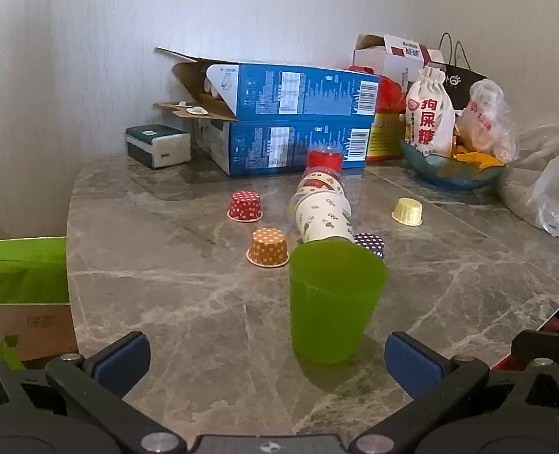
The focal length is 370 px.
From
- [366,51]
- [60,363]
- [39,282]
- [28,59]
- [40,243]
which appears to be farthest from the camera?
[366,51]

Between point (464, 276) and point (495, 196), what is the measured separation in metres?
0.40

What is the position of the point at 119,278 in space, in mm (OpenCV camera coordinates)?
(-170, 54, 359)

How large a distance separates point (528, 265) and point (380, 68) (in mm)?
641

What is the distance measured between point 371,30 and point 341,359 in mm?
976

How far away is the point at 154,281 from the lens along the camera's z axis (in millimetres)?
361

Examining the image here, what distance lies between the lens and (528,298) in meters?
0.38

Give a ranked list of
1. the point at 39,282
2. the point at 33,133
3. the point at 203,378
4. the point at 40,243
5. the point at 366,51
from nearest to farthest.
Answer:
the point at 203,378 → the point at 39,282 → the point at 40,243 → the point at 33,133 → the point at 366,51

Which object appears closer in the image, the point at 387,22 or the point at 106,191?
the point at 106,191

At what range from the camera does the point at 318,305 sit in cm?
24.5

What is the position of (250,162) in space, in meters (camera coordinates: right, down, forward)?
(-0.051, -0.117, 0.651)

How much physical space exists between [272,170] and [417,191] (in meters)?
0.28

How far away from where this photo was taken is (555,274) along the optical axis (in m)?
0.43

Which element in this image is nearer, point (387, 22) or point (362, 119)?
point (362, 119)

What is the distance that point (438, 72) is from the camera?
65.8 cm

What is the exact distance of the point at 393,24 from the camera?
959 millimetres

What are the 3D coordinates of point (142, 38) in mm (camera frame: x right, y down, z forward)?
(-291, -416, 678)

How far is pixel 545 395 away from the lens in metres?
0.07

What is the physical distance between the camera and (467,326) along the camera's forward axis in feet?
1.07

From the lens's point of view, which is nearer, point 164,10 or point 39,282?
point 39,282

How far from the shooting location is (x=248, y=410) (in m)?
0.23

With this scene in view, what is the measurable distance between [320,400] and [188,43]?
2.517 feet

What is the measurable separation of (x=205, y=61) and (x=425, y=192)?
19.60 inches
